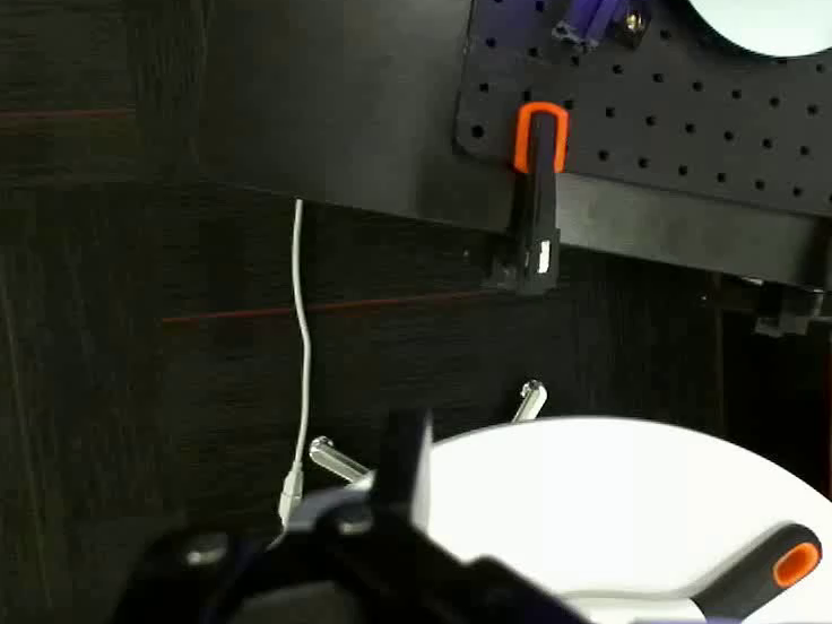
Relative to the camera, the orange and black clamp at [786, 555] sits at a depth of 0.57 metres.
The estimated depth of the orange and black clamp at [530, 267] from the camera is 0.44 metres.
